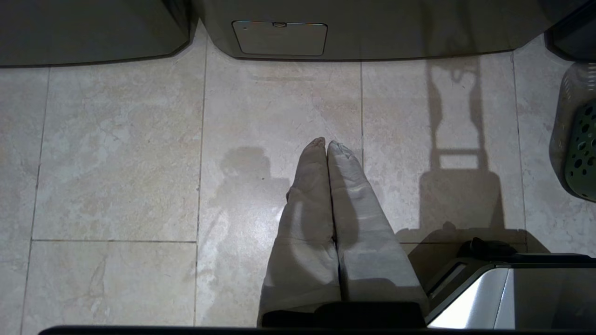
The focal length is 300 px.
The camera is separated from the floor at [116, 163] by 63.6cm.
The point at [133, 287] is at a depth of 61.6cm.
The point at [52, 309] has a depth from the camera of 61.6cm.
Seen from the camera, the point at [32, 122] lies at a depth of 64.3cm.
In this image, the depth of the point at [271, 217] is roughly 62.7cm.
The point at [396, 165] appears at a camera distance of 63.6cm.
